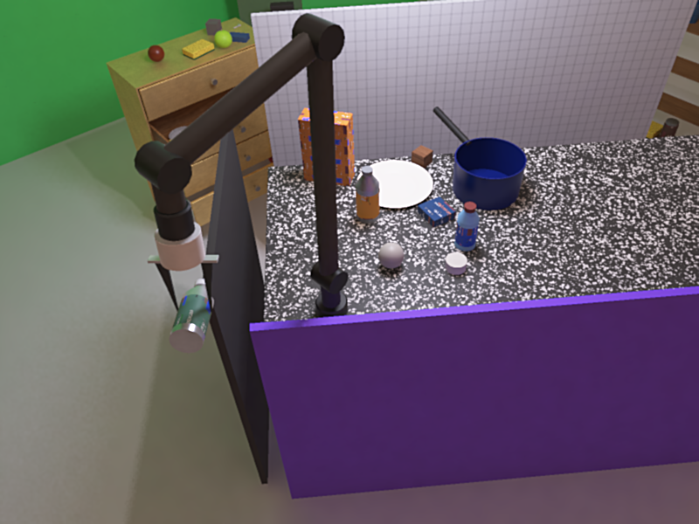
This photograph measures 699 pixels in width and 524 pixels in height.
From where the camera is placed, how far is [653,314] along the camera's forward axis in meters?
1.34

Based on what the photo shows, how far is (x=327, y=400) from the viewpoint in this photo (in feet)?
4.90

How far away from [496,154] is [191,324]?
112.1 centimetres

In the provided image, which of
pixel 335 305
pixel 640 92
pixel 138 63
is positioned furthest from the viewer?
pixel 138 63

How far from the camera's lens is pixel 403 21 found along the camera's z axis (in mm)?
1881

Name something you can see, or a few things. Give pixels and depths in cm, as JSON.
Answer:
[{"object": "cap", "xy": [455, 263], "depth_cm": 152.0}, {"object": "ball", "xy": [391, 255], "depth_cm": 150.7}, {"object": "pot", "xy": [487, 165], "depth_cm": 181.9}, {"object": "block", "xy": [422, 156], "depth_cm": 181.4}]

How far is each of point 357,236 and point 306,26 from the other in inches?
29.75

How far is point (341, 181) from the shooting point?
1.79 m

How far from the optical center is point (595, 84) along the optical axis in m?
2.10

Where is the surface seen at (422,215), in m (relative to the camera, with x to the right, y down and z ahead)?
(0.206, -0.132, 1.685)

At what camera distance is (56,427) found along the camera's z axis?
6.882 feet

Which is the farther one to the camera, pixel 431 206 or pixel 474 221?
pixel 431 206

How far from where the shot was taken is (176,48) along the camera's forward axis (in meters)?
2.51

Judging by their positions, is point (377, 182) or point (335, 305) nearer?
point (335, 305)

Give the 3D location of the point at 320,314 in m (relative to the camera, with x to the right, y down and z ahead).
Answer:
(-0.070, 0.127, 1.430)

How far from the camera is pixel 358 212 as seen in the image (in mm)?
1667

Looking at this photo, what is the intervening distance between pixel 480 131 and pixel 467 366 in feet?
3.54

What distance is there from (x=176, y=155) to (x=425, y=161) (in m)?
1.07
